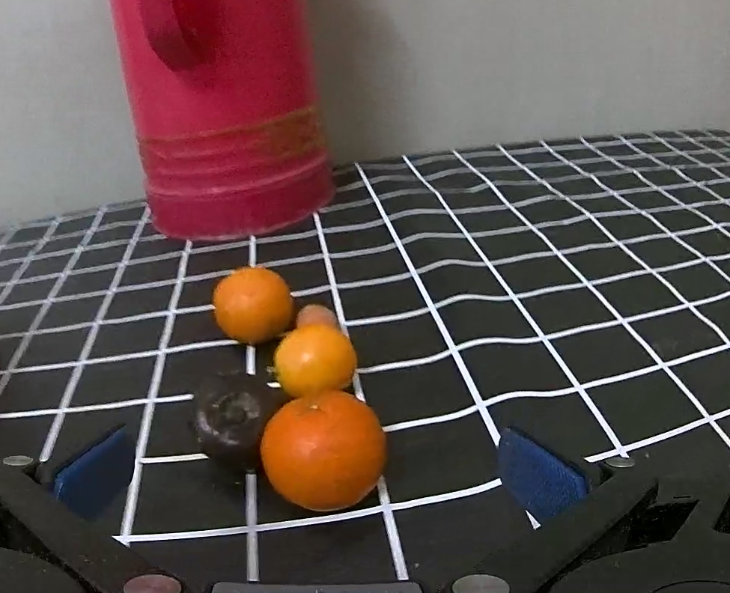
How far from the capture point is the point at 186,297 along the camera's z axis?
312mm

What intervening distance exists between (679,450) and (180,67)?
0.334 m

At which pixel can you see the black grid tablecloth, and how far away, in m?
(618, 300), 0.277 m

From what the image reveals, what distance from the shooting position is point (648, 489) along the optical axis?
0.253 feet

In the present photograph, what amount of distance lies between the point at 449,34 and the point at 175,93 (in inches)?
10.78

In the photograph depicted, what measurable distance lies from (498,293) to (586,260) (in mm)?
69

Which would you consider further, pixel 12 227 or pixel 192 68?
pixel 12 227

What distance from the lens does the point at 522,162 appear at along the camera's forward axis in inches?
18.60

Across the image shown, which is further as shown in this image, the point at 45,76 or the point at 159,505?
the point at 45,76

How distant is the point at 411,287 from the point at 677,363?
0.473 feet

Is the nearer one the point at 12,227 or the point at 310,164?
the point at 310,164

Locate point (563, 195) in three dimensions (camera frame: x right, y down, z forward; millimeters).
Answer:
(152, -76, 404)

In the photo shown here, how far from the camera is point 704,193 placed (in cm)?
39.3

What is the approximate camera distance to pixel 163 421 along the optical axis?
0.223 metres

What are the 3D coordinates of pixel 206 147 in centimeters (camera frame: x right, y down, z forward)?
(-10.3, -9.9, 34.9)

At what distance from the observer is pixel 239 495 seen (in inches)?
7.36

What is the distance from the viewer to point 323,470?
16.8cm

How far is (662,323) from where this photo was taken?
25.4 centimetres
